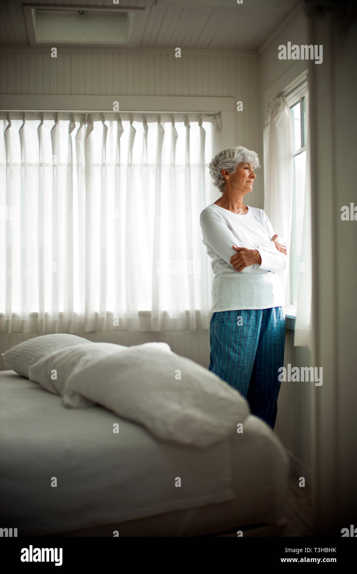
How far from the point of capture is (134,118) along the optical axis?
3.05 m

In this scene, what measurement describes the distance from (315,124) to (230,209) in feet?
4.05

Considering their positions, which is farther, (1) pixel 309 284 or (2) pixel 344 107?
(1) pixel 309 284

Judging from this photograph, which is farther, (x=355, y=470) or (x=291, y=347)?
(x=291, y=347)

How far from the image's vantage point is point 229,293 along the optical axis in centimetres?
217

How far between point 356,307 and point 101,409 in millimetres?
706

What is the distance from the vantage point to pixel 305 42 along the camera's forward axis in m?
2.31

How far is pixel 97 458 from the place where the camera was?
1.02m

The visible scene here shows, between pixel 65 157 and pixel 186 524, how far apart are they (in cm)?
257

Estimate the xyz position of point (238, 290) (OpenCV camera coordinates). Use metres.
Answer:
(0.28, 0.01, 2.16)

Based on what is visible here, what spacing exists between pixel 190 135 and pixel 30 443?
8.21 feet

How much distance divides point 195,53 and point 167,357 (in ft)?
8.04

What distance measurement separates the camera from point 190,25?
262 cm

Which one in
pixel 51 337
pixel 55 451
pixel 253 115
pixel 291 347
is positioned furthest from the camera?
pixel 253 115

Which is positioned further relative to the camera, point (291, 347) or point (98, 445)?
point (291, 347)

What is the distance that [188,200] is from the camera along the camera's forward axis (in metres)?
3.05

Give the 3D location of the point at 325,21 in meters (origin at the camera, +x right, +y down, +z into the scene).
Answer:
(0.34, -0.61, 1.05)

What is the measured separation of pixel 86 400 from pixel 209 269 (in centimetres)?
189

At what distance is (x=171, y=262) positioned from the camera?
305 cm

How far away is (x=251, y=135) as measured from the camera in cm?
306

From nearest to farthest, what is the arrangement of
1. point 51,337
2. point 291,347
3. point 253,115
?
point 51,337, point 291,347, point 253,115

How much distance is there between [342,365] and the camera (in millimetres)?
1061

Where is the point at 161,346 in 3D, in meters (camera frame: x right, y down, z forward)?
(-0.05, 0.17, 1.33)
